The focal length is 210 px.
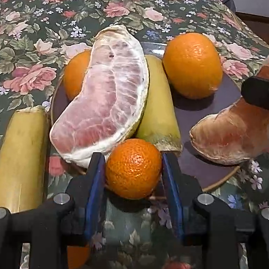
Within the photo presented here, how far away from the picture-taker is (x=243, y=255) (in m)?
0.127

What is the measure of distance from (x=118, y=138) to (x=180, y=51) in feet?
0.321

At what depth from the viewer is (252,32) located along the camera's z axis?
1.316 ft

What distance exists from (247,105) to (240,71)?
15.7 cm

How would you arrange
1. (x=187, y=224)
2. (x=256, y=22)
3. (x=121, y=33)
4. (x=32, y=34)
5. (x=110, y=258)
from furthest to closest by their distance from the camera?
(x=256, y=22) > (x=32, y=34) > (x=121, y=33) > (x=110, y=258) > (x=187, y=224)

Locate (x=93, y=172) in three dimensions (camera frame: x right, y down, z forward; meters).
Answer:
(-0.019, 0.019, 0.100)

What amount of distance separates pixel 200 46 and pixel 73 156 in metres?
0.143

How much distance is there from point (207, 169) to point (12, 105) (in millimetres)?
186

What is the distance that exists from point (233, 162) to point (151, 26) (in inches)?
10.62

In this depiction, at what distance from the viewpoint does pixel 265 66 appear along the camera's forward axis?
0.116m

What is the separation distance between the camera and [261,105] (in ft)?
0.367

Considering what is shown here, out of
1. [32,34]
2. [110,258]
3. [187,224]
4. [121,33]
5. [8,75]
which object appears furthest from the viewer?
[32,34]

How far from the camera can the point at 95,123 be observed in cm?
14.1

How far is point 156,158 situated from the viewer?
0.119 m

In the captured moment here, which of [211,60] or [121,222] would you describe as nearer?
[121,222]

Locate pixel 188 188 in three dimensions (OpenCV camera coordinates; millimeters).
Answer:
(24, 24, 90)

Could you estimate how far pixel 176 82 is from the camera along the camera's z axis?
191 millimetres

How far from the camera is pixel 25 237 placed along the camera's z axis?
66mm

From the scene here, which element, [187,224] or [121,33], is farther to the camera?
[121,33]

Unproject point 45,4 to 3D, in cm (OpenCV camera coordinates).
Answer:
(-18.0, -25.3, 34.3)

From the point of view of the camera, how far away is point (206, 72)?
0.178 m

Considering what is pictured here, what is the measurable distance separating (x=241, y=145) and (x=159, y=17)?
30.3 cm

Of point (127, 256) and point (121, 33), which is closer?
point (127, 256)
